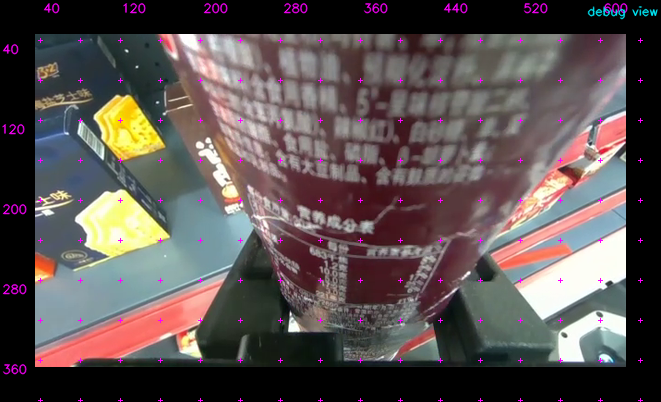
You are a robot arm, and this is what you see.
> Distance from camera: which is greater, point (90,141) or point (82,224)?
Point (82,224)
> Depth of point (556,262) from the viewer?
About 109.8 centimetres
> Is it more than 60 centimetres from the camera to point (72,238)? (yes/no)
No
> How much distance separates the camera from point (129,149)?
About 41.2 centimetres
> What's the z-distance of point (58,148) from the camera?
About 22.5 centimetres
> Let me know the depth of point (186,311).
About 32.1 centimetres
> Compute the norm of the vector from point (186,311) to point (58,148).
About 18.8 centimetres
